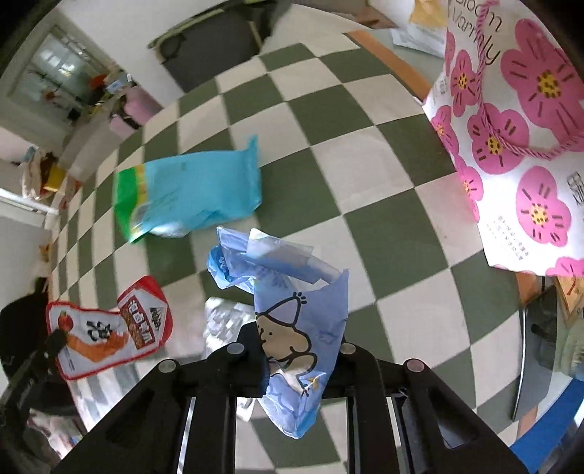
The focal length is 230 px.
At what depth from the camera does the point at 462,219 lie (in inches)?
6.18

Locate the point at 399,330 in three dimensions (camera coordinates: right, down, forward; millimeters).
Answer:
(86, 66, 156)

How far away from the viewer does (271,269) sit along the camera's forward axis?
0.10 metres

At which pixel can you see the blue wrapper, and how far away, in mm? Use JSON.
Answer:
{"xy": [292, 328], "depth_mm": 80}

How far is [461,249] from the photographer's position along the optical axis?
0.15 meters

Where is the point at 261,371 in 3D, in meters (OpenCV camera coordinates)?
(-0.010, 0.042, 0.068)

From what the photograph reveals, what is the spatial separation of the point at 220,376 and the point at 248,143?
8.46 inches

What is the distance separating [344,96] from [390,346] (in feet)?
0.83

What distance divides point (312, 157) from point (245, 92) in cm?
14.4

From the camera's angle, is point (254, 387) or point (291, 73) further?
point (291, 73)

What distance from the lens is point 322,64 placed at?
0.22m

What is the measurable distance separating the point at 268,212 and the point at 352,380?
159 millimetres

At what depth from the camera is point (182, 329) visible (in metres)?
0.20

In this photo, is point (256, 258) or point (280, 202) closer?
point (256, 258)

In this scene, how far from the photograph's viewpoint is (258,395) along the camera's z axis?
6.3 cm

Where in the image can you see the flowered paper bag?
(518, 146)

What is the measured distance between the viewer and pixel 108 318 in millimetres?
196

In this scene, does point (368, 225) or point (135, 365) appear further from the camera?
point (135, 365)

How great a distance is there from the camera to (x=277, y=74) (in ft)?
0.75
